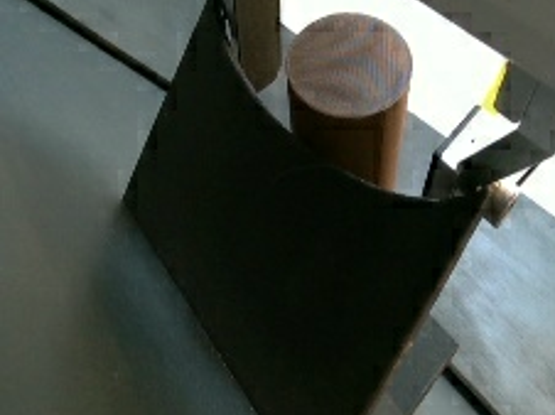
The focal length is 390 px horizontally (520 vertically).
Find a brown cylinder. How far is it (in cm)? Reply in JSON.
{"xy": [347, 74], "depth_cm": 11.9}
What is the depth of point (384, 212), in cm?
10.3
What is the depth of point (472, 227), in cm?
9.2
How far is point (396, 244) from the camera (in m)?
0.101
